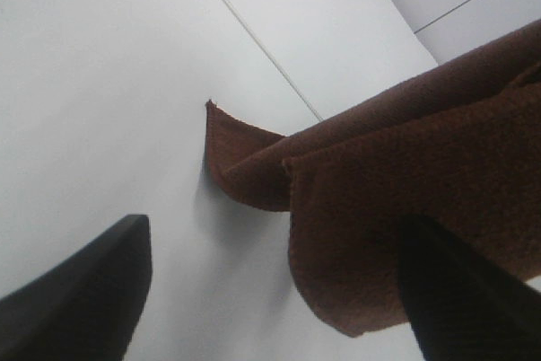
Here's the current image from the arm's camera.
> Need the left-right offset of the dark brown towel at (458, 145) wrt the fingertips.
43mm right or so.
